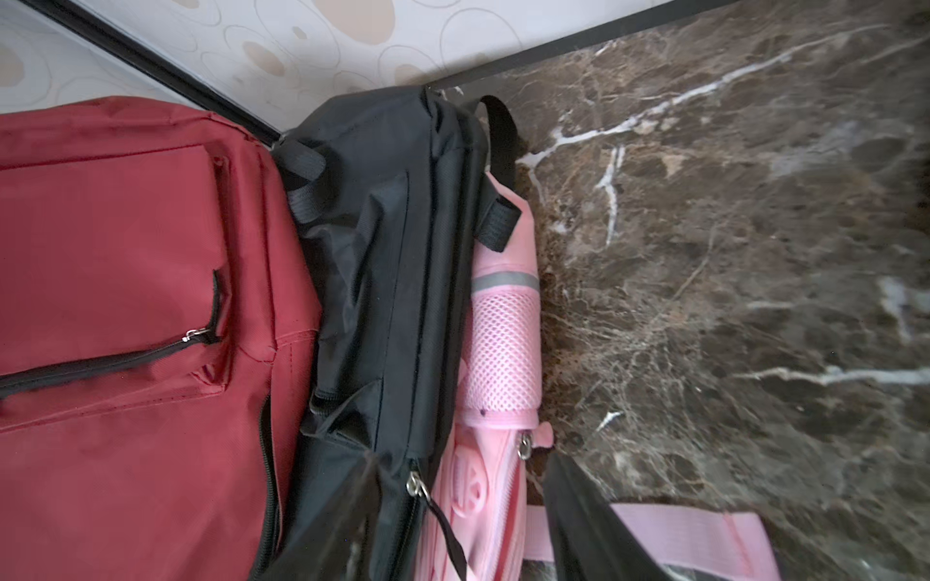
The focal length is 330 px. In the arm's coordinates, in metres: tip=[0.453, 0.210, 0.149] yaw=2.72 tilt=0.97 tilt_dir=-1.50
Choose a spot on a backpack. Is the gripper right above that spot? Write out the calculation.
Backpack: at (160, 313)
Going straight down, the gripper lands at: (588, 445)
Gap right in the image ≈ -0.257 m
Gap up in the image ≈ 0.080 m
Image right, in the arm's axes = (cos(yaw), sin(yaw)) = (cos(2.72), sin(2.72)) = (-0.912, 0.409)
Image up, in the arm's axes = (-sin(yaw), cos(yaw)) = (-0.409, -0.912)
Move = gap right · image right + gap up · image up = -0.257 · (-0.912, 0.409) + 0.080 · (-0.409, -0.912) = (0.202, -0.178) m
Goal = tip + move = (0.453, 0.210) + (0.202, -0.178) = (0.655, 0.032) m
Length of the move = √(0.202² + (-0.178)²) = 0.269 m
Lined up (within 0.02 m)? 0.269 ≥ 0.02, so no
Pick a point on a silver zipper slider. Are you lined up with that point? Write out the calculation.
Silver zipper slider: at (414, 485)
Going straight down, the gripper lands at: (588, 445)
Gap right in the image ≈ -0.072 m
Gap up in the image ≈ -0.017 m
Image right, in the arm's axes = (cos(yaw), sin(yaw)) = (cos(2.72), sin(2.72)) = (-0.912, 0.409)
Image up, in the arm's axes = (-sin(yaw), cos(yaw)) = (-0.409, -0.912)
Move = gap right · image right + gap up · image up = -0.072 · (-0.912, 0.409) + (-0.017) · (-0.409, -0.912) = (0.073, -0.014) m
Goal = tip + move = (0.453, 0.210) + (0.073, -0.014) = (0.526, 0.196) m
Length of the move = √(0.073² + (-0.014)²) = 0.074 m
Lined up (within 0.02 m)? 0.074 ≥ 0.02, so no
